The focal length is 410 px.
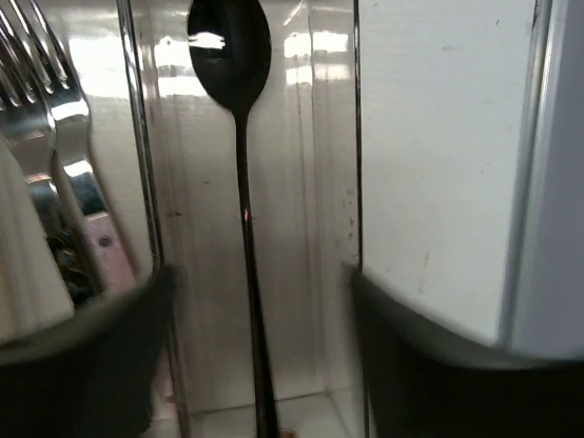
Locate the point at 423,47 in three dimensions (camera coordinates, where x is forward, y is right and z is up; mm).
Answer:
(215, 67, 88)

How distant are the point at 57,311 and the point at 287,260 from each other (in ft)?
0.393

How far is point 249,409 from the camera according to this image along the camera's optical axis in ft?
0.780

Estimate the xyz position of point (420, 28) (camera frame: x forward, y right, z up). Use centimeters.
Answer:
(21.3, 6.5, 9.7)

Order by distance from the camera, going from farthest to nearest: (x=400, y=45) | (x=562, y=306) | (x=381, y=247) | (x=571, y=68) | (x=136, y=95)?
(x=562, y=306)
(x=571, y=68)
(x=381, y=247)
(x=400, y=45)
(x=136, y=95)

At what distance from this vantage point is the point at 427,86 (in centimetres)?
22.0

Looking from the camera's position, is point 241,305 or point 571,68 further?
point 571,68

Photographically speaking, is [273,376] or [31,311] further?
[273,376]

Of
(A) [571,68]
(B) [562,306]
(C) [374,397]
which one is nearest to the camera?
(C) [374,397]

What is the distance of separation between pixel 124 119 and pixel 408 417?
0.564 ft

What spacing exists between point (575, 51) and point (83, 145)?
0.924ft

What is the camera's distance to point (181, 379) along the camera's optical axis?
222mm

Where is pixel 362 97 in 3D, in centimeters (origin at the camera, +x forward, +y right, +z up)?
(21.3, 3.6, 6.2)

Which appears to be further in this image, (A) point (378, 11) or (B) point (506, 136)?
(B) point (506, 136)

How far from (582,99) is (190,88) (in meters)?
0.234

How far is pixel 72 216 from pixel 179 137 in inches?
2.45

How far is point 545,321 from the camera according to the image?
0.293 metres

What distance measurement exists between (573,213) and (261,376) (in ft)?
0.731

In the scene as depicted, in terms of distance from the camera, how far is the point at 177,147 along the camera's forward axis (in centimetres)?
19.8

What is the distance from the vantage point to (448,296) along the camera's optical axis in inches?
9.90

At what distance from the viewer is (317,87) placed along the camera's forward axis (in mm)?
204

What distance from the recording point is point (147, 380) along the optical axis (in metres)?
0.114

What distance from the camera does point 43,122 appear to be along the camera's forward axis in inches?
7.11
